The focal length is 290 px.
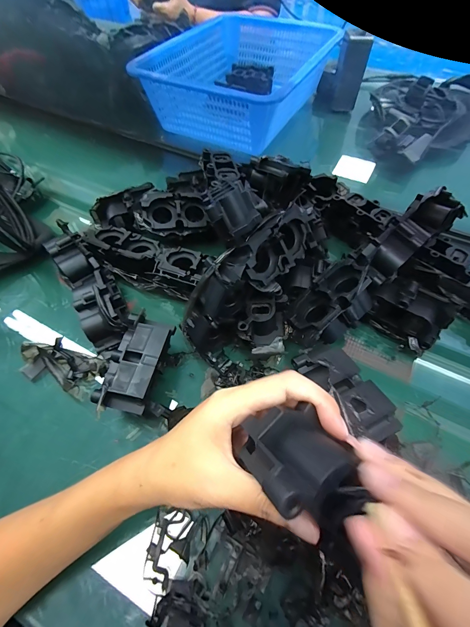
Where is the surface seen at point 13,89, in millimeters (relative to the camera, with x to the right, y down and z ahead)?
(-527, -533, 699)

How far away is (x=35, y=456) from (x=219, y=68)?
0.866 metres

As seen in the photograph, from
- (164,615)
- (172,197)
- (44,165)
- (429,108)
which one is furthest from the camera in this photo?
(44,165)

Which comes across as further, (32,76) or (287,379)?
(32,76)

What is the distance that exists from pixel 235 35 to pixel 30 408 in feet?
2.871

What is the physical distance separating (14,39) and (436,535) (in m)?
1.036

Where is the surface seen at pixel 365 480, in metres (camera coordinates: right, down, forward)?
(0.054, 0.069, 0.121)

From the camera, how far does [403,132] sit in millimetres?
512

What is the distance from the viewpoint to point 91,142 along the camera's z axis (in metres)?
0.725

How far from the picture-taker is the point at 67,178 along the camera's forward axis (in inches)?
43.65

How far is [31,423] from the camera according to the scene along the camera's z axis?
31.0 centimetres

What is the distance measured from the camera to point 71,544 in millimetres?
191

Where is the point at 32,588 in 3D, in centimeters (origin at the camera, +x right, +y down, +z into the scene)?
(-14.2, 19.2, 20.6)

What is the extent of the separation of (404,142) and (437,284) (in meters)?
0.310

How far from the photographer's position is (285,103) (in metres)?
0.532

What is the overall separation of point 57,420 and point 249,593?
242mm

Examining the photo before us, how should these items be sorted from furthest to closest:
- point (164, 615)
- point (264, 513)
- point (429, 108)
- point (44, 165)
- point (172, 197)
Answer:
1. point (44, 165)
2. point (429, 108)
3. point (172, 197)
4. point (164, 615)
5. point (264, 513)

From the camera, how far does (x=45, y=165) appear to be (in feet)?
3.602

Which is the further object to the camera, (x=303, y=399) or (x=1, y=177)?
(x=1, y=177)

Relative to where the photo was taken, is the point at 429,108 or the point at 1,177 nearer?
the point at 1,177

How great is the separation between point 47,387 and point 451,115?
843 millimetres

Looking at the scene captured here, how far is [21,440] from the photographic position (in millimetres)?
301

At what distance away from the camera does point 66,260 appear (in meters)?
0.381
